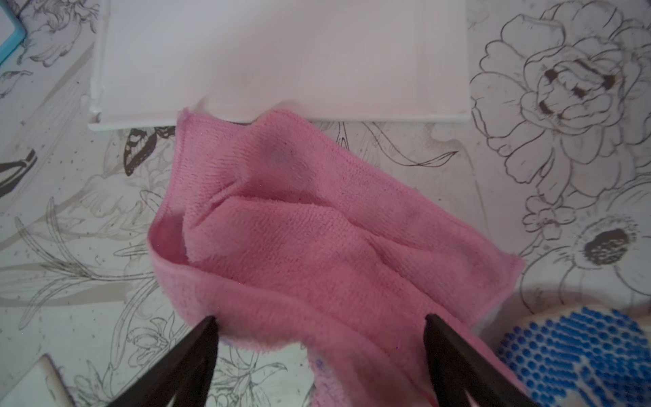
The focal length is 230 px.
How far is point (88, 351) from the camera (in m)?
0.148
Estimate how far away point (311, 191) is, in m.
0.133
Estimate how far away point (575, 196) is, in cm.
12.4
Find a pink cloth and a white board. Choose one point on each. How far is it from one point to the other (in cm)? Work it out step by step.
Pink cloth: at (297, 246), depth ~ 11.5 cm
White board: at (335, 60), depth ~ 14.8 cm
Offset across the image ~ 10.9 cm
Depth offset = 14.8 - 11.5 = 3.3 cm
Straight-line distance = sqrt(offset across the image**2 + depth offset**2) = sqrt(10.9**2 + 3.3**2) = 11.4 cm
